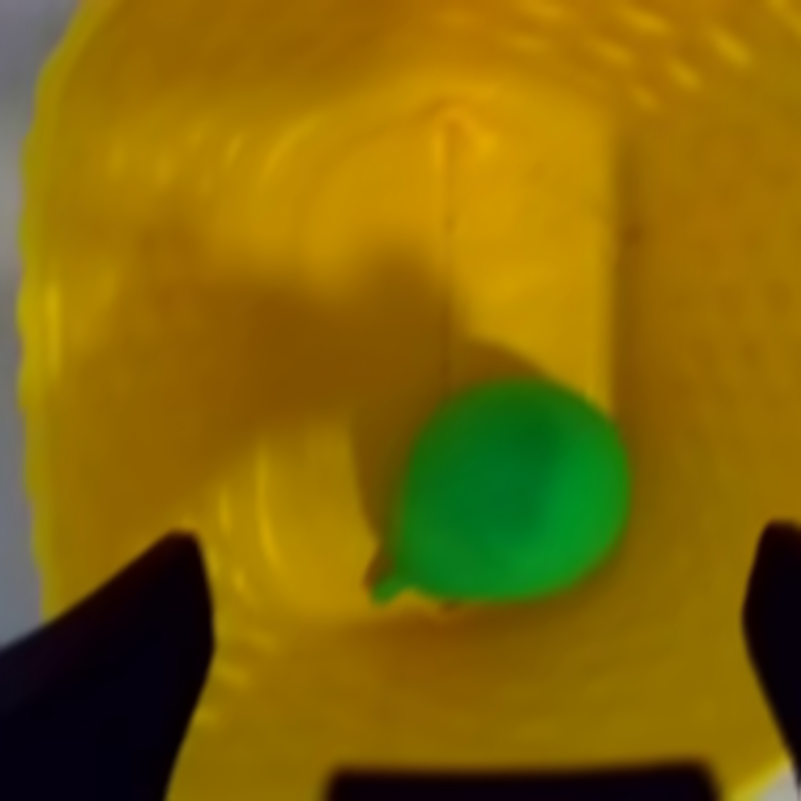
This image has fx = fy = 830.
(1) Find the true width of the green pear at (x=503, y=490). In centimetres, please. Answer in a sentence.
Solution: I'd put it at 7.8 cm.
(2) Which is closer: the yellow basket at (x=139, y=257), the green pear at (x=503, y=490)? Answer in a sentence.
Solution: It's the yellow basket.
